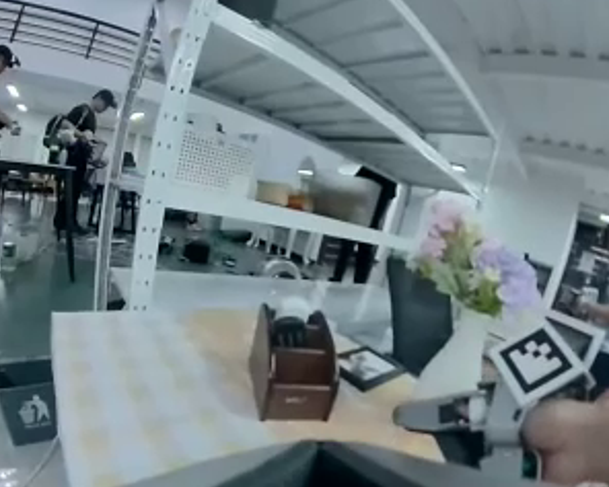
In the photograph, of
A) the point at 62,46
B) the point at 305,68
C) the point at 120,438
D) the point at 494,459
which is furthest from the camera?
the point at 62,46

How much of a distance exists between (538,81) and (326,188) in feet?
8.59

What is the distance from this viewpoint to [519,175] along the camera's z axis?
4.28 meters

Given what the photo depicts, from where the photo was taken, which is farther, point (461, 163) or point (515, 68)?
point (461, 163)

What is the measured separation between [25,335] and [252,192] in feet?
3.99

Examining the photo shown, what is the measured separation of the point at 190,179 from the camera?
1.07 meters

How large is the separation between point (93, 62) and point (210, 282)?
5.43 m

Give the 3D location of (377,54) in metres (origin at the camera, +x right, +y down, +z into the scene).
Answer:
(0.338, -0.905, 1.371)

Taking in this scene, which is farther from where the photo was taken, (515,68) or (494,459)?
(515,68)

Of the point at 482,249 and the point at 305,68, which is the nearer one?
the point at 482,249

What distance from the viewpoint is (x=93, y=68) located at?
438.1 cm

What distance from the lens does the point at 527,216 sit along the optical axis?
4.20 meters

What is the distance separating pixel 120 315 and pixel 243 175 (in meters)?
0.76

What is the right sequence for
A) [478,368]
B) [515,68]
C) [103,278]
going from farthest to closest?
[515,68], [103,278], [478,368]

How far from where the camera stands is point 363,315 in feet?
4.61

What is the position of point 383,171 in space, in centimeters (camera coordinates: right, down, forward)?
(51.8, -48.1, 202.0)

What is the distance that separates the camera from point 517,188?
430.2 centimetres

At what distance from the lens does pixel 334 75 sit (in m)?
0.86

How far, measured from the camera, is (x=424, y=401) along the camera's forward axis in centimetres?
28.8

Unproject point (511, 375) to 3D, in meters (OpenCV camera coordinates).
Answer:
(0.186, 0.113, 0.230)

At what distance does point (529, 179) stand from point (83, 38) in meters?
7.27

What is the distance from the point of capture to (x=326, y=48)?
1.45 meters

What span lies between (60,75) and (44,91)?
0.37 m
